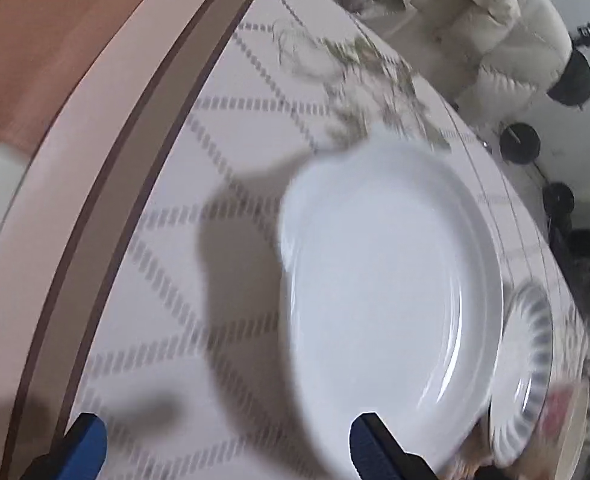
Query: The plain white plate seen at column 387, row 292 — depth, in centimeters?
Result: The range from the camera to the plain white plate seen at column 387, row 292 is 23.3cm.
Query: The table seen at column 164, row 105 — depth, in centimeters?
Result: The range from the camera to the table seen at column 164, row 105 is 16.7cm.
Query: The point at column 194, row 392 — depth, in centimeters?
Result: The range from the camera to the point at column 194, row 392 is 15.6cm.
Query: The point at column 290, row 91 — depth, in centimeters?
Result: The range from the camera to the point at column 290, row 91 is 21.1cm.
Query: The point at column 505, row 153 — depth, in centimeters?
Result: The range from the camera to the point at column 505, row 153 is 206.7cm.
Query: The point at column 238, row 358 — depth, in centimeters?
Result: The range from the camera to the point at column 238, row 358 is 17.1cm.
